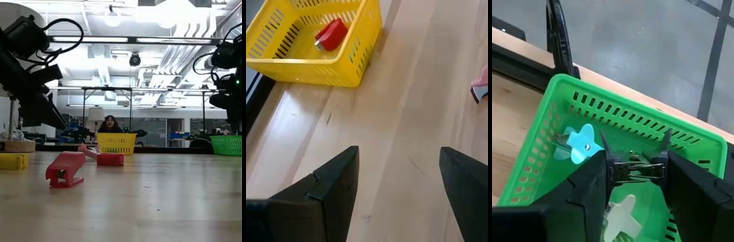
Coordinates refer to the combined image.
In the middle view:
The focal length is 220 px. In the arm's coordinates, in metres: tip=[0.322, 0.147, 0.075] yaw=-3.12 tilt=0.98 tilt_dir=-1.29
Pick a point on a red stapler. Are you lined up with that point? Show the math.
Red stapler: at (330, 33)
Spot straight below the gripper: (427, 195)
Error right in the picture ≈ -0.085 m
Error up in the picture ≈ 0.188 m
Picture right, in the arm's axes = (cos(yaw), sin(yaw)) = (cos(-3.12), sin(-3.12)) = (-1.000, -0.022)
Picture up, in the arm's axes = (-sin(yaw), cos(yaw)) = (0.022, -1.000)
Move = error right × picture right + error up × picture up = -0.085 × (-1.000, -0.022) + 0.188 × (0.022, -1.000) = (0.089, -0.186) m
Target = tip + move = (0.322, 0.147) + (0.089, -0.186) = (0.411, -0.039) m
Length of the move = √(0.089² + (-0.186)²) = 0.206 m
Lined up (within 0.02 m)? 0.206 ≥ 0.02, so no
